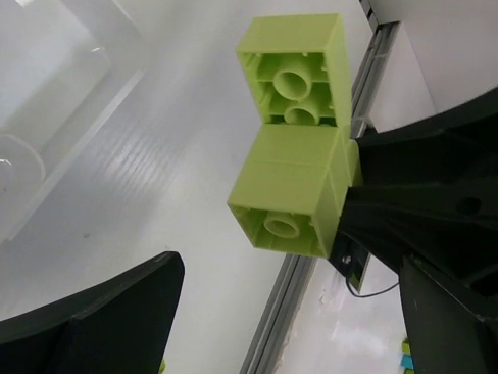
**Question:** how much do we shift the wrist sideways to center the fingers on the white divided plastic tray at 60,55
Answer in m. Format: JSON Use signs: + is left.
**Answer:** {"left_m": 0.14}

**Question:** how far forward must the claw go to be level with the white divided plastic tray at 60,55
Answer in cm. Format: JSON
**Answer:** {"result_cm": 14}

